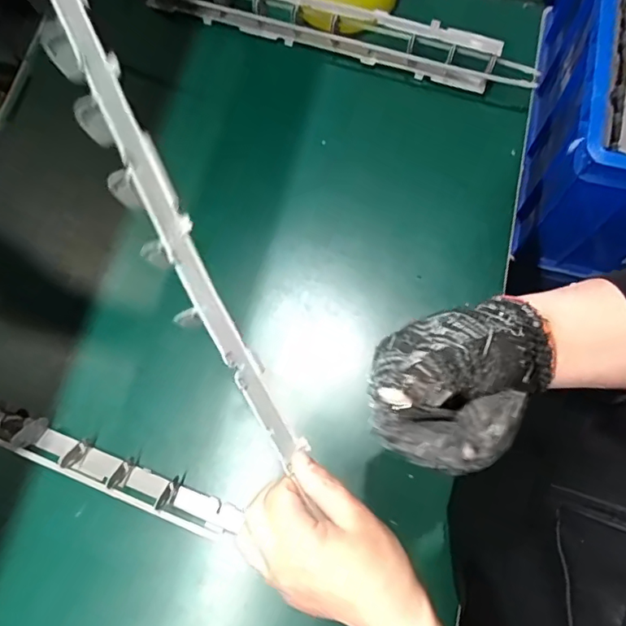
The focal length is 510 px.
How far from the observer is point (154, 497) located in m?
0.47

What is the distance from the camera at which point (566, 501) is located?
0.864 feet

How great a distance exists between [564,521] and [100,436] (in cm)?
41.1

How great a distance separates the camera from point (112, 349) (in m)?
0.53

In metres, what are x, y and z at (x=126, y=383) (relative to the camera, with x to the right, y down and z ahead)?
(-0.185, 0.071, 0.518)

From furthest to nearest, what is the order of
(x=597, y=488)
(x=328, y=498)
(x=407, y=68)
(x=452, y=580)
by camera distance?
(x=407, y=68) > (x=452, y=580) > (x=328, y=498) > (x=597, y=488)

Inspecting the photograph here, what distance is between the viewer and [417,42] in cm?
58.4

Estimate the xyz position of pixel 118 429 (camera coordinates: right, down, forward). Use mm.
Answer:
(-187, 113, 501)

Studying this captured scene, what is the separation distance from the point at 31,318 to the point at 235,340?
13.13 inches

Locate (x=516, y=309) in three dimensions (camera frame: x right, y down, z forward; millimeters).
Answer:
(110, -2, 273)

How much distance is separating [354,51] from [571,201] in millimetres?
358

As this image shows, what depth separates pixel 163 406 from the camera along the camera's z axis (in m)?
0.51

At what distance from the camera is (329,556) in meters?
0.29

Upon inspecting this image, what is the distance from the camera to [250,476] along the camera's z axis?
1.592 feet

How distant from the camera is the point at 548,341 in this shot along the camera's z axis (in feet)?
0.91

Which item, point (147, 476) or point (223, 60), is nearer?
point (147, 476)

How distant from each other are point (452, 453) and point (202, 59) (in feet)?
1.90

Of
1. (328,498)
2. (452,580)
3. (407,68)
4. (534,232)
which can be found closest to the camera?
(328,498)

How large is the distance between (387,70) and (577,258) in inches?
16.70

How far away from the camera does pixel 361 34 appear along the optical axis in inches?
23.76

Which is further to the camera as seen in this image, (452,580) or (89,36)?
(452,580)

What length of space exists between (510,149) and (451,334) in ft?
1.39

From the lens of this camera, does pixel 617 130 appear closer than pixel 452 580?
No
